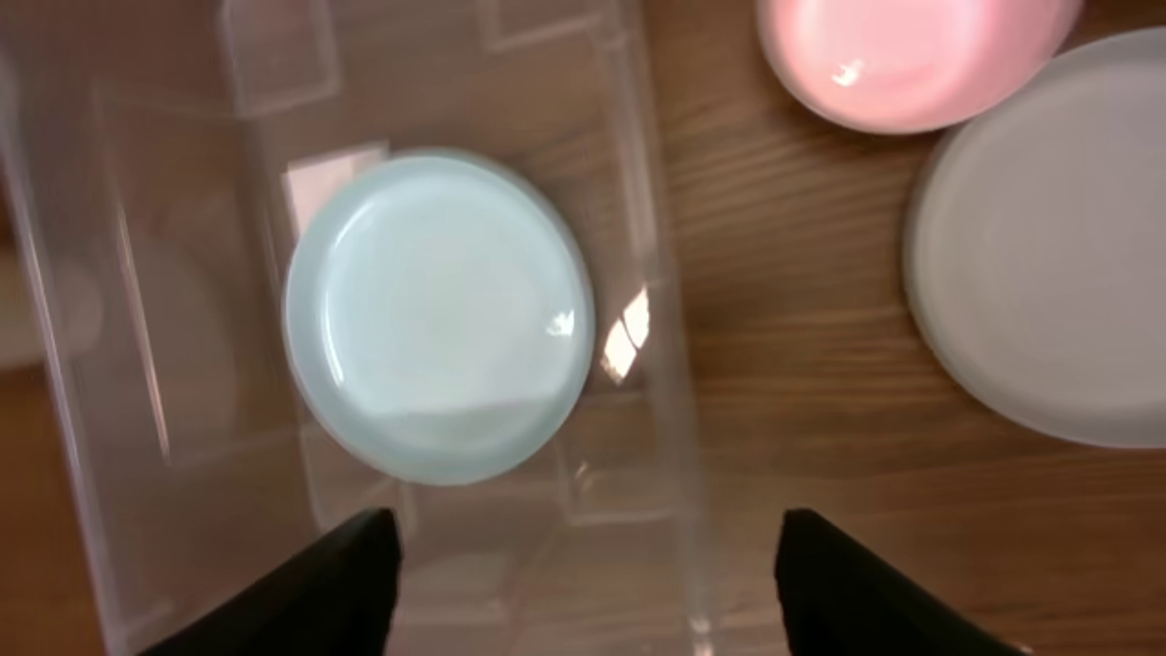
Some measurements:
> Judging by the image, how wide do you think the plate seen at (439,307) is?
~18.0 centimeters
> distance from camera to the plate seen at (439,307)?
~34.1 centimeters
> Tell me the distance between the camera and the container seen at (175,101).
~34.2 centimeters
